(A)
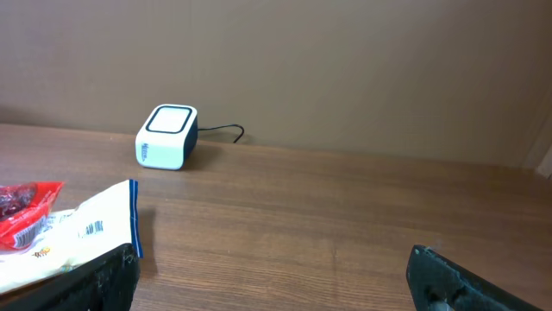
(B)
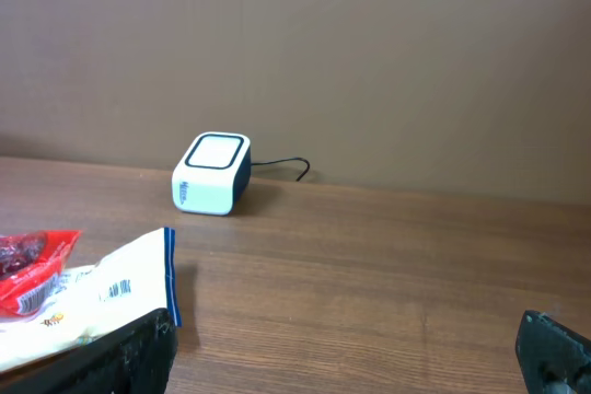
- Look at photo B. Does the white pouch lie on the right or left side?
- Left
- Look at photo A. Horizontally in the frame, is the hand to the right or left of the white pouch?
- Right
